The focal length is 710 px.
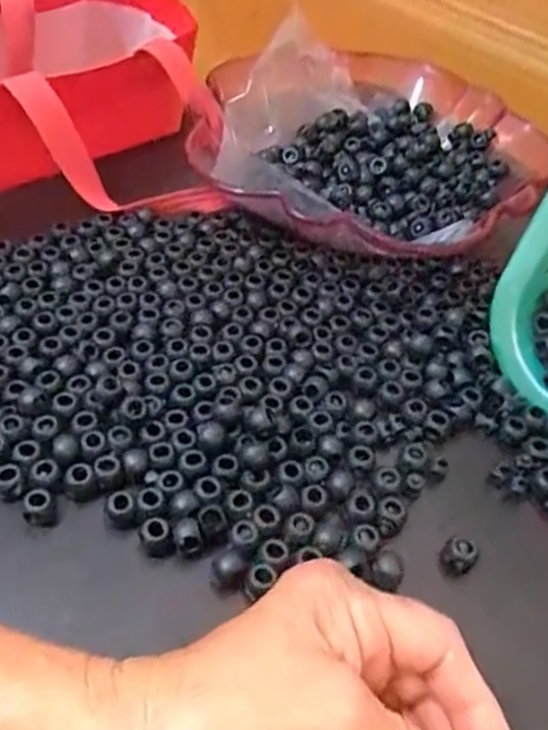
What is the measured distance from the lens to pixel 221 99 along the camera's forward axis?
50.6 cm

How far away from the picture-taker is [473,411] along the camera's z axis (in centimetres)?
39.1

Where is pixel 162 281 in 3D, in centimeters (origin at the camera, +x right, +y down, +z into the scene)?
(-6.8, -5.1, 42.9)

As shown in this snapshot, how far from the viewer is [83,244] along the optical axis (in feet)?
1.456

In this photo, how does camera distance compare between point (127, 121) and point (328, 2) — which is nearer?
point (127, 121)

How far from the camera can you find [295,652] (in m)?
0.221

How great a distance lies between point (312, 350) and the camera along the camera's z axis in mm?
404

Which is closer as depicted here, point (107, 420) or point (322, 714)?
point (322, 714)

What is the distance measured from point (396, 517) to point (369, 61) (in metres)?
0.403

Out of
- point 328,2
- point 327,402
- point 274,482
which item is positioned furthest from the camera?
point 328,2

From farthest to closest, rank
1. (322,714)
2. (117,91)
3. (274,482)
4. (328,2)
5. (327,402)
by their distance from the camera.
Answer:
(328,2) > (117,91) > (327,402) > (274,482) > (322,714)

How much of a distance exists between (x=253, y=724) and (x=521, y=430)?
0.780 feet

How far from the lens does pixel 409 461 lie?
362 millimetres

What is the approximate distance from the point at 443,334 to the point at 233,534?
0.174m

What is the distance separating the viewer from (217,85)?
1.660 ft

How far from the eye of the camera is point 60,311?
0.400 m

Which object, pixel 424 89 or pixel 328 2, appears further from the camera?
pixel 328 2

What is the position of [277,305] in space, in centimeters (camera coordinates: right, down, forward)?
(0.2, -3.6, 42.4)

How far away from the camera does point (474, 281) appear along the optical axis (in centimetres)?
46.4

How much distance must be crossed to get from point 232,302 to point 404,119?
0.240m

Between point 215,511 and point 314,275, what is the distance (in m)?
0.179

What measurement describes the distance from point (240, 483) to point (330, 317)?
0.129 metres

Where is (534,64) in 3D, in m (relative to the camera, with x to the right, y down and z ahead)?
(0.217, -0.250, 0.587)
